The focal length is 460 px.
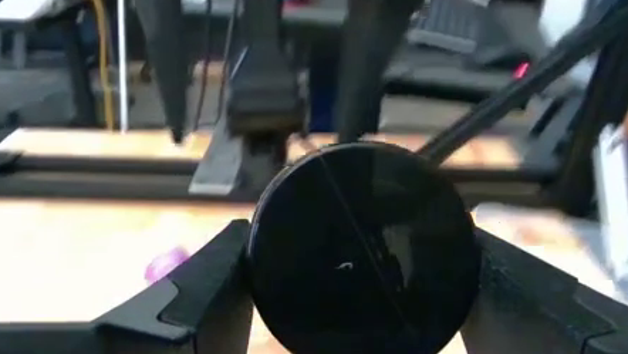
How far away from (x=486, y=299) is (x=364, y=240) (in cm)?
2.4

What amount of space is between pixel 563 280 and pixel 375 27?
11.6cm

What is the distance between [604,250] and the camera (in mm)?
489

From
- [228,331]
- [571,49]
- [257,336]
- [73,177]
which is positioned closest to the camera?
[228,331]

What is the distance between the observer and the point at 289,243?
8.7 cm

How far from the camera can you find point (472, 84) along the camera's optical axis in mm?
733

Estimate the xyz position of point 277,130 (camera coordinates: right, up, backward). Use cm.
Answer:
(-3.9, 5.0, -48.9)

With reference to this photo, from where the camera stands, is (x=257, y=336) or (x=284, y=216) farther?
(x=257, y=336)

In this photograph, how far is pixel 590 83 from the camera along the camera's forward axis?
472 millimetres

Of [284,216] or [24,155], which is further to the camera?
[24,155]

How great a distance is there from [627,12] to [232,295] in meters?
0.477

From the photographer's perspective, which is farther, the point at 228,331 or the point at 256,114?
the point at 256,114

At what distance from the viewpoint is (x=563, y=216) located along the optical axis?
542 mm

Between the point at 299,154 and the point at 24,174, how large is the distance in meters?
0.346

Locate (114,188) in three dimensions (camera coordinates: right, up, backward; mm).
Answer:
(-241, -13, -544)

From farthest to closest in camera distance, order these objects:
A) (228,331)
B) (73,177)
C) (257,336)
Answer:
1. (73,177)
2. (257,336)
3. (228,331)

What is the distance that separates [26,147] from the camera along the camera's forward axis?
2.058 feet

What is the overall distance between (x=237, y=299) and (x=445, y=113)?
0.729m

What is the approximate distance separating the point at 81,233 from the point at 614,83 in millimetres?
567

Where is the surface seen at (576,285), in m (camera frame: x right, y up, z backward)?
(0.042, -0.017, -0.074)

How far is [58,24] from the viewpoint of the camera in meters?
1.815

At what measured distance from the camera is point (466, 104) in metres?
0.750

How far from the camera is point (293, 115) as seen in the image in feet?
1.559
